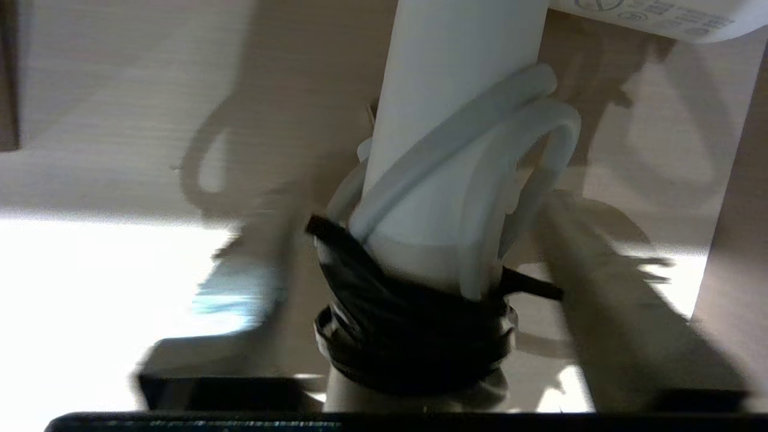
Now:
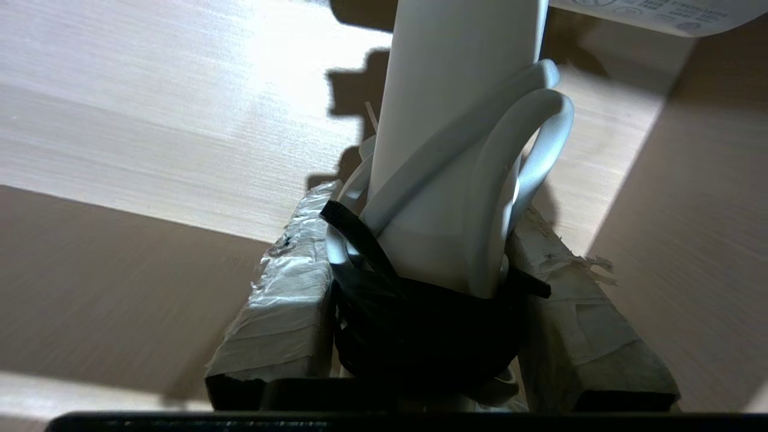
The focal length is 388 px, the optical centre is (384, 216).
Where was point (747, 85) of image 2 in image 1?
out of view
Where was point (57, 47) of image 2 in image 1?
out of view
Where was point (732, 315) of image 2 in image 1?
out of view
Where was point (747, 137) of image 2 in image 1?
out of view
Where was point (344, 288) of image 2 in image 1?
on the gripper
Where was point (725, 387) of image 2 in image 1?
out of view
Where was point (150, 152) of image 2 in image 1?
out of view
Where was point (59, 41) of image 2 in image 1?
out of view
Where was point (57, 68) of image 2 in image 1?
out of view
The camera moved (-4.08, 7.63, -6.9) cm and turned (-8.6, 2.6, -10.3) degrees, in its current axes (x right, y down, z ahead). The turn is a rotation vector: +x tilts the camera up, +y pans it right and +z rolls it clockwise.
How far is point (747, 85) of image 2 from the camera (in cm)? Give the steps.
Match in image 1: out of view, so can't triangulate
Depth ≈ 17.8 cm
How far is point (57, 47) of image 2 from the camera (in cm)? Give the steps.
Match in image 1: out of view, so can't triangulate
Depth ≈ 18.5 cm
